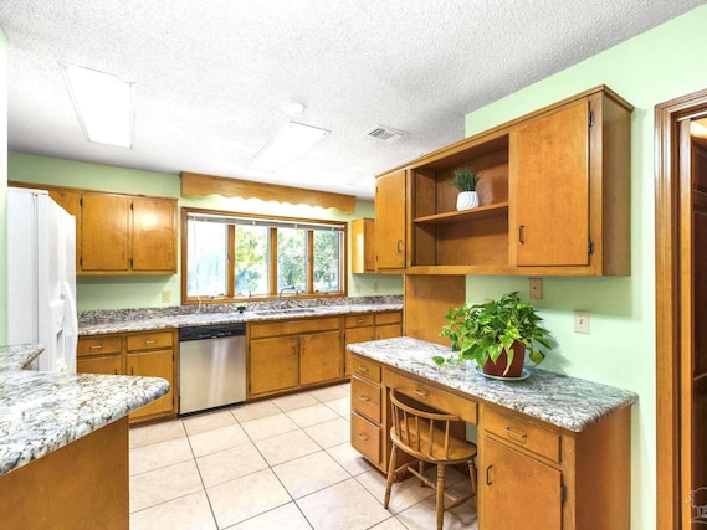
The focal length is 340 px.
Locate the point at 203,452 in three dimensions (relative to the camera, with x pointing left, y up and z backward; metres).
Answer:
(1.17, -1.46, -2.70)

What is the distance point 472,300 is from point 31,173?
159 inches

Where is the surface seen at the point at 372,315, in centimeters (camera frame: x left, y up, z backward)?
(-25, -67, -451)

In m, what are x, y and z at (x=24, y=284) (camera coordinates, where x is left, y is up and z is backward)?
(1.68, -0.10, -1.77)

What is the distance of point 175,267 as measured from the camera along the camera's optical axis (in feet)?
11.9

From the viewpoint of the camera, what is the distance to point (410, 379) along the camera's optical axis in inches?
80.2

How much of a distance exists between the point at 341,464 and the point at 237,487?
2.31ft

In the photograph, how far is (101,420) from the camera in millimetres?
836

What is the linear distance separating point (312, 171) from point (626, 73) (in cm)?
282

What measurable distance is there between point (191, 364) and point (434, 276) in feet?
8.05

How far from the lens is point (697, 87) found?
4.71 ft

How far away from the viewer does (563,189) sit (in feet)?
5.15

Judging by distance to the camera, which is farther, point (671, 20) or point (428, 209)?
point (428, 209)

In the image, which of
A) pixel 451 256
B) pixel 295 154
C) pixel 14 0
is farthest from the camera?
pixel 295 154

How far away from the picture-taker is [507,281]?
7.01 feet

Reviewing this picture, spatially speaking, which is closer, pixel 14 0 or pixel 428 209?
pixel 14 0

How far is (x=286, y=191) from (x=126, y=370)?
8.52 ft

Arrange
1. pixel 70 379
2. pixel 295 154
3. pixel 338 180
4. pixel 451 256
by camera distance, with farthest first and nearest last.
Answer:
pixel 338 180 > pixel 295 154 > pixel 451 256 > pixel 70 379

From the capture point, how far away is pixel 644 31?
1568 mm

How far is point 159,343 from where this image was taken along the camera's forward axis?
10.6ft

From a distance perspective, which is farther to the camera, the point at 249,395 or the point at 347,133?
the point at 249,395

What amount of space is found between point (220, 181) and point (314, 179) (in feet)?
3.55

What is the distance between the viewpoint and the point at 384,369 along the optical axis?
224 centimetres
